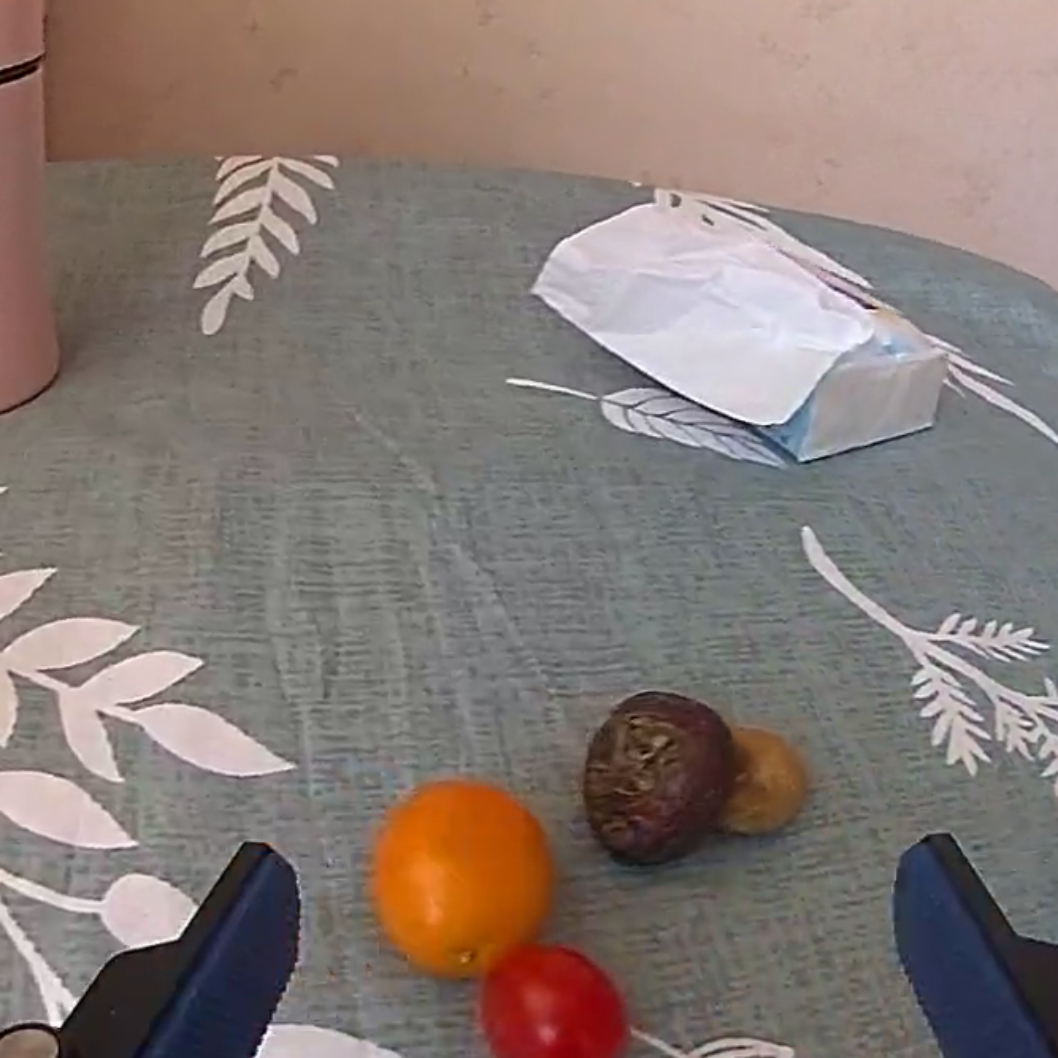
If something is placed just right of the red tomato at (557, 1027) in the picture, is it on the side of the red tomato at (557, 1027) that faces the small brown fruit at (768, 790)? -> Yes
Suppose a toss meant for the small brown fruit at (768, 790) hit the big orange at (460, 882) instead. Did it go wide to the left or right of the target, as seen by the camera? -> Left
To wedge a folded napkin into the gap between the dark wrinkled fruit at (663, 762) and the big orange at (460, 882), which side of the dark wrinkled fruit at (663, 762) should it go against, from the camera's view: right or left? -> Left
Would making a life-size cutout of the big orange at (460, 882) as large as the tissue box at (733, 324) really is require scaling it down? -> No
